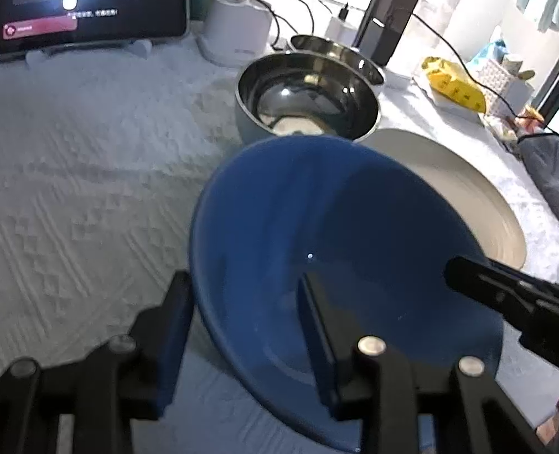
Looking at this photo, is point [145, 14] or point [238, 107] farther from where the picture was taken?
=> Point [145, 14].
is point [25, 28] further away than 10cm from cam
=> Yes.
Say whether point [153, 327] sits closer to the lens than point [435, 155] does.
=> Yes.
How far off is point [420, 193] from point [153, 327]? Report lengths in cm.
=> 17.1cm.
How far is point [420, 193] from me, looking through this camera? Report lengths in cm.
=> 19.6cm.
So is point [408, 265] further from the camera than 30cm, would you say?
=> No.
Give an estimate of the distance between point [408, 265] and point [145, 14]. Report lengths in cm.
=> 37.6cm.
